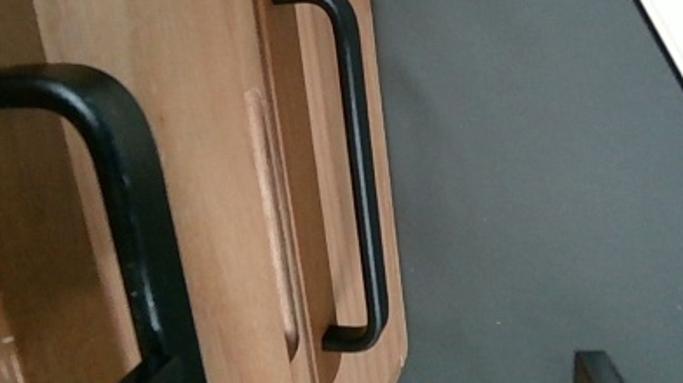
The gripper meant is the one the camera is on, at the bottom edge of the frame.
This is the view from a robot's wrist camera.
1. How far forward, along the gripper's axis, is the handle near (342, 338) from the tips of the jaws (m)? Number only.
0.155
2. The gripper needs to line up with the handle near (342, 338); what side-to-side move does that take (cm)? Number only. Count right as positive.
-2.3
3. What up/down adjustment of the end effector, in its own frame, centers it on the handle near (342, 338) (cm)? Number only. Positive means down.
6.4
